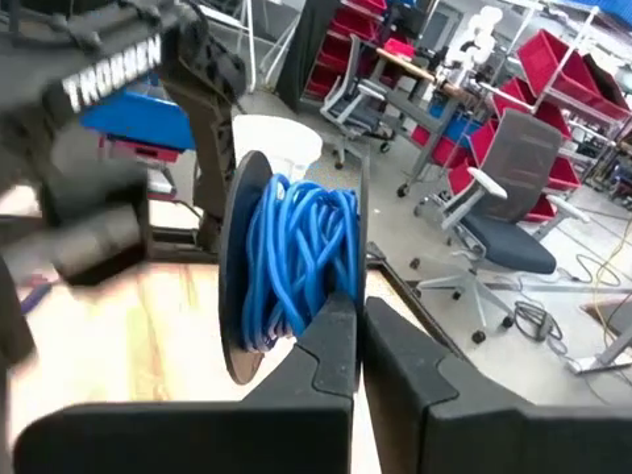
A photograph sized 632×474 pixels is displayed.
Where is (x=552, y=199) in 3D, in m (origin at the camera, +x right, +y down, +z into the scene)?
(1.358, -0.215, 2.426)

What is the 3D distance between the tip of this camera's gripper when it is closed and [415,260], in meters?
2.688

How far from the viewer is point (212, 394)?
19.87 inches

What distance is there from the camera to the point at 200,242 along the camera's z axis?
71.1cm

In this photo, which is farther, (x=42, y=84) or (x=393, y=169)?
(x=393, y=169)

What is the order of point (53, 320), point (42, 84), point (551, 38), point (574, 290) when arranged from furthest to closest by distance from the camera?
point (574, 290) → point (551, 38) → point (53, 320) → point (42, 84)

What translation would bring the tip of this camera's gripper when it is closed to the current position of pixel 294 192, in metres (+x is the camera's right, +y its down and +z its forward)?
(-0.017, -0.031, 0.004)

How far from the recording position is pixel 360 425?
54.5cm

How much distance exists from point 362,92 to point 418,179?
0.992 meters

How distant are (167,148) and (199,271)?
1.504 m

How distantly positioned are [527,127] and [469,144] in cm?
102.7

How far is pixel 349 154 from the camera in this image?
13.107 ft

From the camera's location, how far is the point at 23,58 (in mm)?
227

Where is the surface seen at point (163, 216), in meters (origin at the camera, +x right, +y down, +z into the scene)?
(-0.270, -0.036, 0.757)

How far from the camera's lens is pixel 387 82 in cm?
418.8

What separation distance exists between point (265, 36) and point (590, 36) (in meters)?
3.535

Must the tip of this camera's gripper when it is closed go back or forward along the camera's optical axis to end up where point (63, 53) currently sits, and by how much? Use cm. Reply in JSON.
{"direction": "forward", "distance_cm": 14.0}

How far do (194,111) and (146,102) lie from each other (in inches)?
61.10

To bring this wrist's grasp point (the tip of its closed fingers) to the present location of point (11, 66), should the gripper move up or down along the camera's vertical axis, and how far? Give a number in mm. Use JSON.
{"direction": "up", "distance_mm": 107}

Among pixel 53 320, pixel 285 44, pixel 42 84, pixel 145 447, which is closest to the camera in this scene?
pixel 145 447

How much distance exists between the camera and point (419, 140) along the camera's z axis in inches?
149.37

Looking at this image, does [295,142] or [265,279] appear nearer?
[265,279]

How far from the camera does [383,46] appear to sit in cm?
410.7

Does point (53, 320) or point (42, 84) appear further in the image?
point (53, 320)

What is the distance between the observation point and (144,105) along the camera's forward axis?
1.847m

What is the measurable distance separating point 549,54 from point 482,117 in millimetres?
711

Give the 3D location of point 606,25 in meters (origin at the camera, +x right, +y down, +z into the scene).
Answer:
(1.798, -1.308, 2.608)
